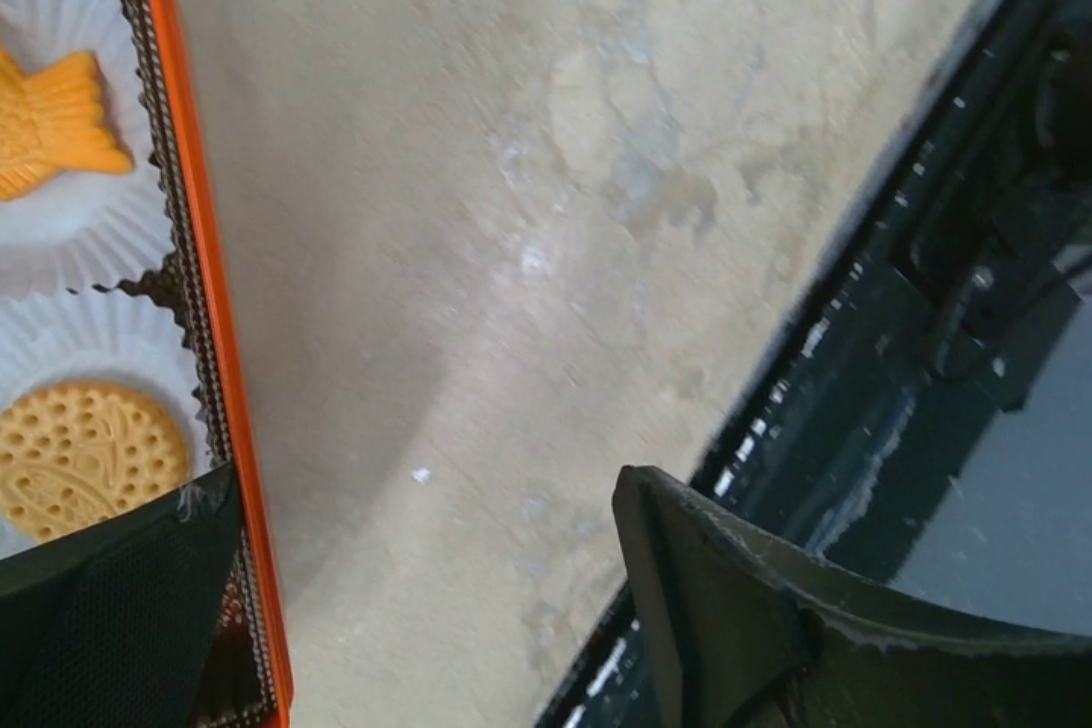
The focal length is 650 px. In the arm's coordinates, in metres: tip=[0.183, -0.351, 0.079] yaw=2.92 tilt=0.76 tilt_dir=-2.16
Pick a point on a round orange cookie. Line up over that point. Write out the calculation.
Round orange cookie: at (88, 448)
Spot straight below the gripper: (388, 420)
Gap right in the picture ≈ -0.084 m
Gap up in the picture ≈ 0.000 m
Picture right, in the arm's axes = (cos(yaw), sin(yaw)) = (cos(2.92), sin(2.92)) = (-0.976, 0.220)
Picture up, in the arm's axes = (-sin(yaw), cos(yaw)) = (-0.220, -0.976)
Move = gap right · picture right + gap up · picture up = -0.084 · (-0.976, 0.220) + 0.000 · (-0.220, -0.976) = (0.082, -0.018) m
Goal = tip + move = (0.183, -0.351) + (0.082, -0.018) = (0.265, -0.369) m
Length of the move = √(0.082² + (-0.018)²) = 0.084 m
Lined up already (within 0.02 m)? 0.084 ≥ 0.02, so no
